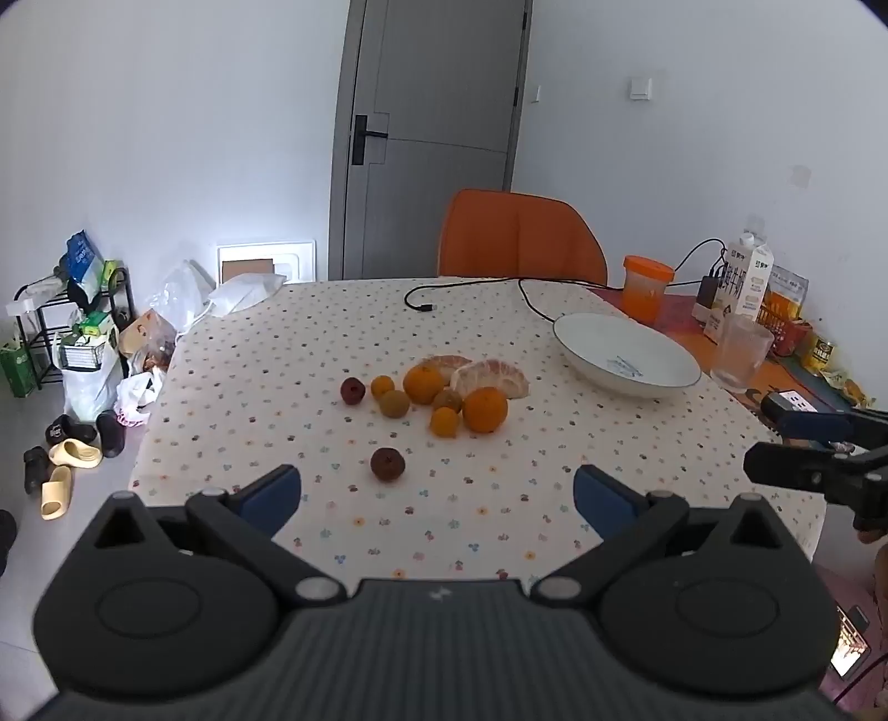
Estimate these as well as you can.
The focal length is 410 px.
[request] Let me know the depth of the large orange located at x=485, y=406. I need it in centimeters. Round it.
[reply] 36 cm.
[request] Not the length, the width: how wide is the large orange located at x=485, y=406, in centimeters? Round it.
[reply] 4 cm.
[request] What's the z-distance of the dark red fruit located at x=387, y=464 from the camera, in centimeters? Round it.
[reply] 30 cm.
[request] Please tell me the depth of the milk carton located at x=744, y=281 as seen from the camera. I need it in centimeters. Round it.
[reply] 59 cm.
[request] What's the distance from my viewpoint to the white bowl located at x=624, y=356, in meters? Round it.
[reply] 0.54 m.
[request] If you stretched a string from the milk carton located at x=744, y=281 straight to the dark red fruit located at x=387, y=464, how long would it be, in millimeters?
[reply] 696 mm.
